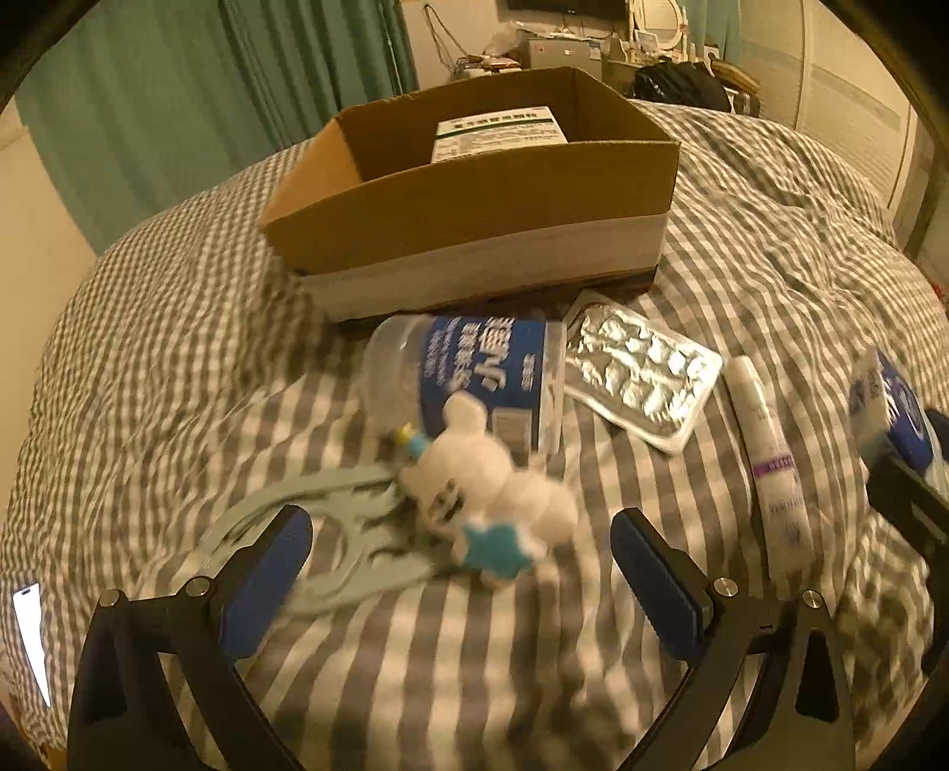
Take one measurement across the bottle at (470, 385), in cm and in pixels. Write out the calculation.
Physical size ≈ 8.9 cm
Edge pixels: (358, 376), (562, 394)
Size in the image = √((562 − 358)² + (394 − 376)²) = 205 px
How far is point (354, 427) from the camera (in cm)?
19.0
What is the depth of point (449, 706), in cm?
8.7
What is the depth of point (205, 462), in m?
0.18
